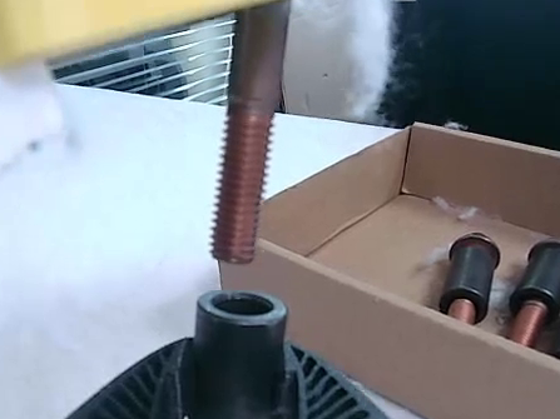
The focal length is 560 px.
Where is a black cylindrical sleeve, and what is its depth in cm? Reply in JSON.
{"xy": [238, 407], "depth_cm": 12.3}
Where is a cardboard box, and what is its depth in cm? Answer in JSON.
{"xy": [407, 333], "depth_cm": 17.5}
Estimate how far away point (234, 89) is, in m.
0.097
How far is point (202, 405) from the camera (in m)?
0.125
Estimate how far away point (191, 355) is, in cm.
12.6
